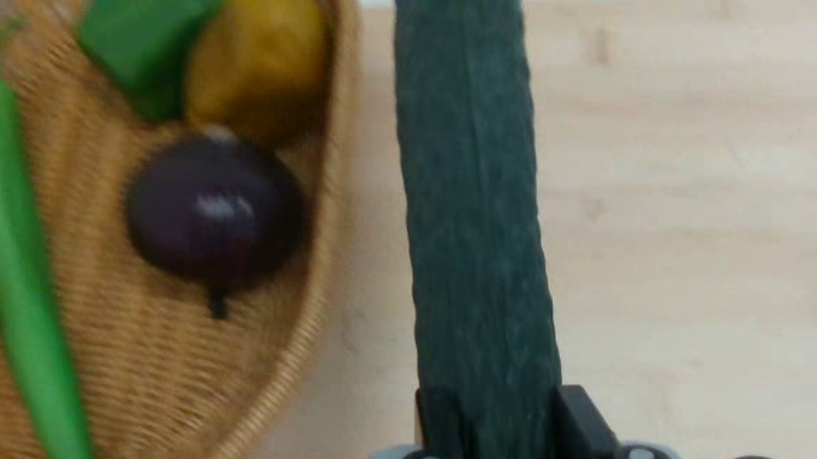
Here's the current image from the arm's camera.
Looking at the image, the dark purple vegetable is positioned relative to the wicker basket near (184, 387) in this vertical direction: up.
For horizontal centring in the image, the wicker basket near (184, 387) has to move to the right.
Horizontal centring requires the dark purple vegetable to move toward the right.
